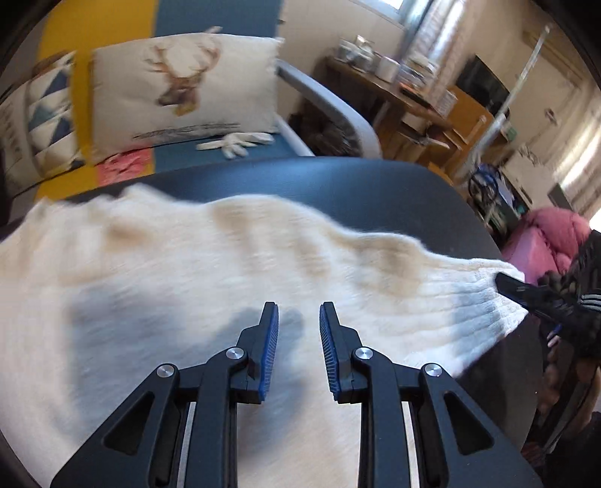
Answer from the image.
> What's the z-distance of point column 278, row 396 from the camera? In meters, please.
0.110 m
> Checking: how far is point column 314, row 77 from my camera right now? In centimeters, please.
89.1 cm
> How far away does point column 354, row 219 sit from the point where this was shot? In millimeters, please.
220 mm
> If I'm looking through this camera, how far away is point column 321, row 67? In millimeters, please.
851 mm
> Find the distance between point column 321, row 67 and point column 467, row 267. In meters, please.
1.101 m
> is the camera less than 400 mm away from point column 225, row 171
Yes
